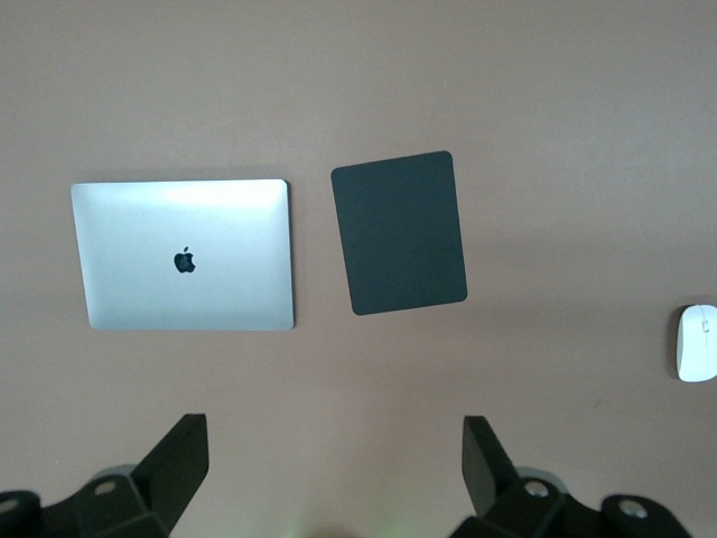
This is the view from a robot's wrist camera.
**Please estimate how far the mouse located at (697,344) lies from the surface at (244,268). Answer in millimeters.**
634

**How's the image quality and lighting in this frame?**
Fairly sharp, slightly dim, soft glare

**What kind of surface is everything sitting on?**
Everything sits on a plain, smooth beige-grey surface.

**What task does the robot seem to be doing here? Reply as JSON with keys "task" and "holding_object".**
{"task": "unclear, possibly arranging desk items", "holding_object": false}

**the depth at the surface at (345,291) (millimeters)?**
615

